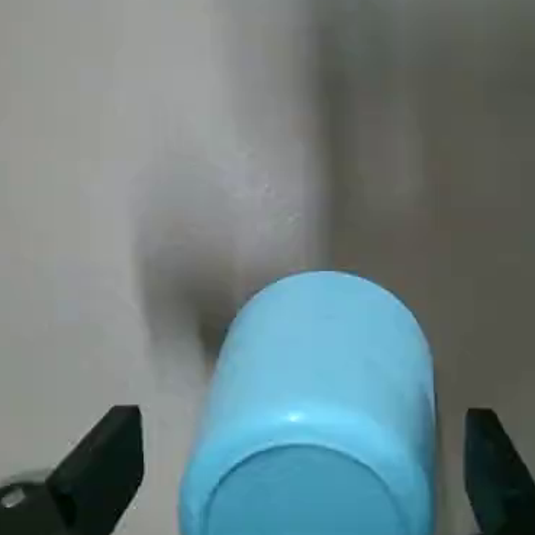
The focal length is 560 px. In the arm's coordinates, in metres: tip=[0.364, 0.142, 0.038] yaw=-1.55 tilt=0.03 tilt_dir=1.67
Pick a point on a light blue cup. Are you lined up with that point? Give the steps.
Light blue cup: at (312, 383)
Where the gripper would land: (307, 420)
Offset right in the image ≈ 0.003 m
Offset up in the image ≈ 0.023 m
Image right, in the arm's axes = (cos(yaw), sin(yaw)) = (cos(-1.55), sin(-1.55)) = (0.021, -1.000)
Image up, in the arm's axes = (-sin(yaw), cos(yaw)) = (1.000, 0.021)
Move = offset right × image right + offset up × image up = 0.003 × (0.021, -1.000) + 0.023 × (1.000, 0.021) = (0.023, -0.003) m
Goal = tip + move = (0.364, 0.142) + (0.023, -0.003) = (0.387, 0.139) m
Length of the move = √(0.023² + (-0.003)²) = 0.023 m
Lined up (within 0.02 m)? 0.023 ≥ 0.02, so no
